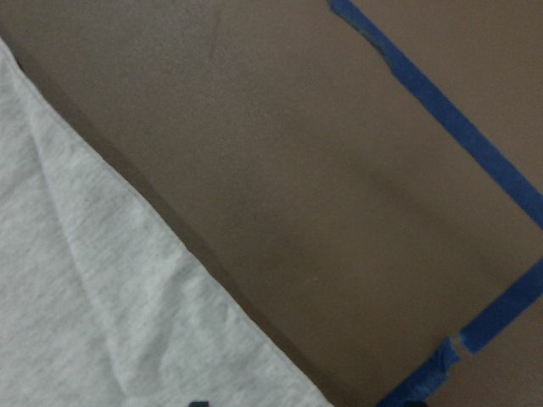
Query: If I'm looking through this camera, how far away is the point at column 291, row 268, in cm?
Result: 16.2 cm
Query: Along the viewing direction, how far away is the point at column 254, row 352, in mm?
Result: 157 mm
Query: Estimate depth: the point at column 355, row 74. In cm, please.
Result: 17.3 cm
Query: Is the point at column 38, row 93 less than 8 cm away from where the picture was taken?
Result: no
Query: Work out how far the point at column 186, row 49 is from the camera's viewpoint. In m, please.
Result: 0.180 m
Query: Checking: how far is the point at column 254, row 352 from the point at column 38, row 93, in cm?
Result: 15.0 cm
